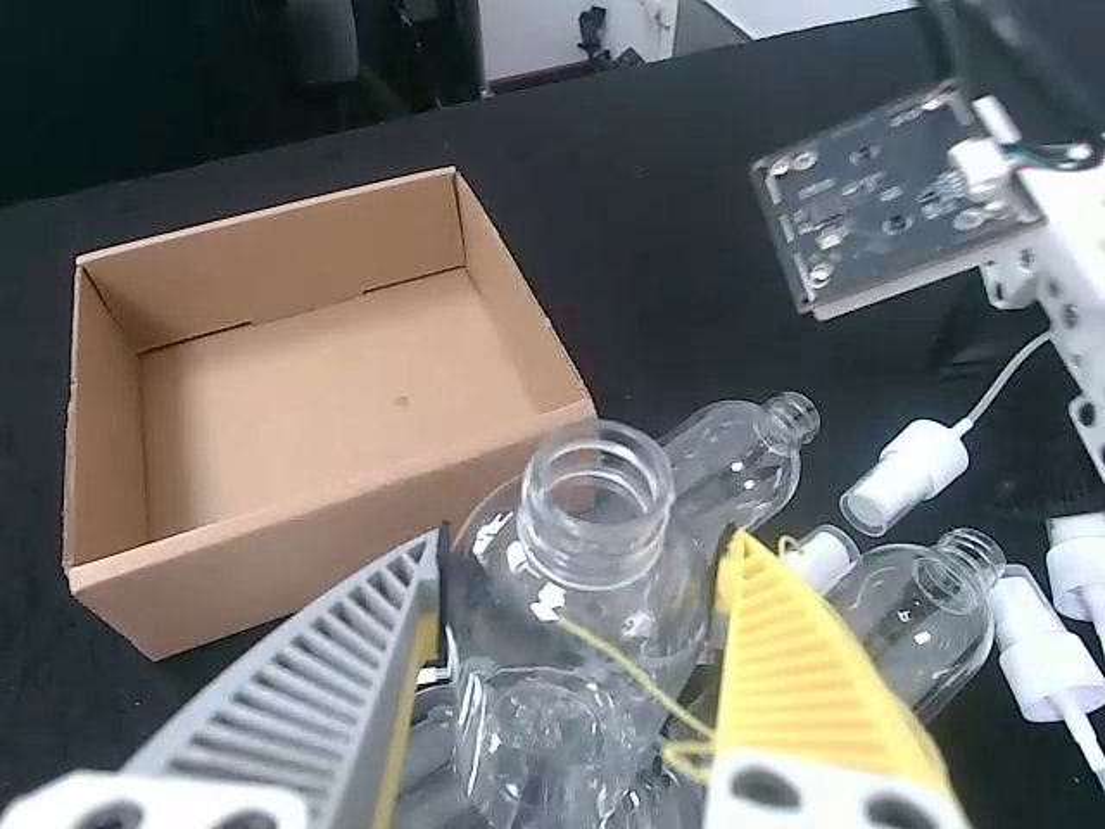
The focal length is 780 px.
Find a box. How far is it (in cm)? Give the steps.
Location: (347, 553)
Edge pixels: (66, 477), (539, 307)
Apparent size = sqrt((539 - 66)^2 + (477 - 307)^2) = 503 px
Physical size ≈ 16.6 cm
Distance from the camera = focal length * physical size / apparent size = 780 * 16.6 / 503 = 25.7 cm
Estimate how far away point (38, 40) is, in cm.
53.9
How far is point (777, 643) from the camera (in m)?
0.101
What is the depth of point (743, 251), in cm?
37.1
